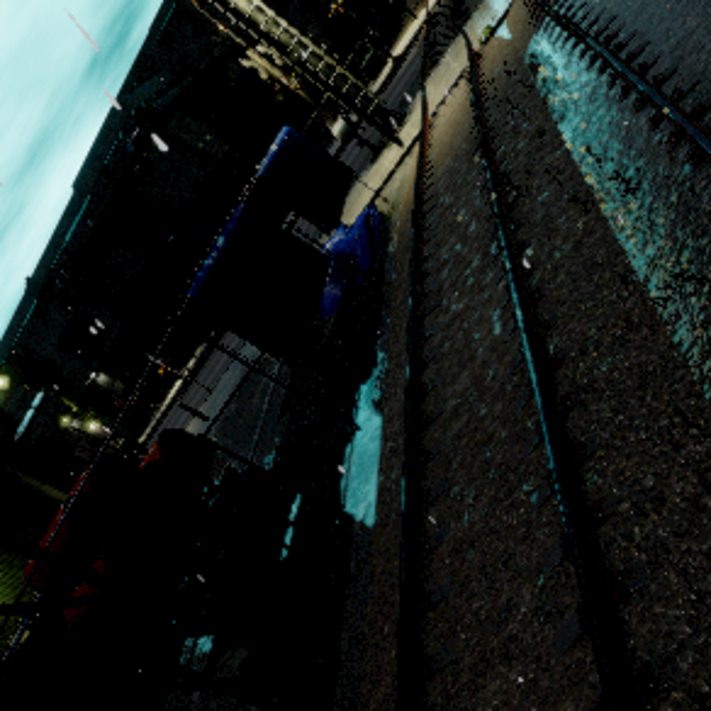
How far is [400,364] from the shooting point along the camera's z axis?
1215 cm

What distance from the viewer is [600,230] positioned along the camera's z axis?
851 centimetres

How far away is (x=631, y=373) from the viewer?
6.21 metres

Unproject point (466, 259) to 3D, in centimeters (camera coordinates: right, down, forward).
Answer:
(174, -142, 1205)

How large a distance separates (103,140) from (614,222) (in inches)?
1804

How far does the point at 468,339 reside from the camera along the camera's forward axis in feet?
32.8

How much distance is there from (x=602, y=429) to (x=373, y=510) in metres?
4.64

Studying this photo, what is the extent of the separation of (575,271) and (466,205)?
5771 mm

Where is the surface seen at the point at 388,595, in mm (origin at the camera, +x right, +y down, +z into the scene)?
(354, 2513, 7926)

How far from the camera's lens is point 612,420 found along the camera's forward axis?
19.6 feet

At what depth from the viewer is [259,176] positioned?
17.5 metres

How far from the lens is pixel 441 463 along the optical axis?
8512 millimetres

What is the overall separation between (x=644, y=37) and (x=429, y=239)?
17.4 ft

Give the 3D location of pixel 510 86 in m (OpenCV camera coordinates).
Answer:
(3.19, -5.28, 16.14)

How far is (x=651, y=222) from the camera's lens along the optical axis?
7.46m

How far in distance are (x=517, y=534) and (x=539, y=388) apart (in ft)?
4.57

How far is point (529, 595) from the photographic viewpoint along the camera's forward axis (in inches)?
222

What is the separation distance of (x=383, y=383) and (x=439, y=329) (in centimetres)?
198
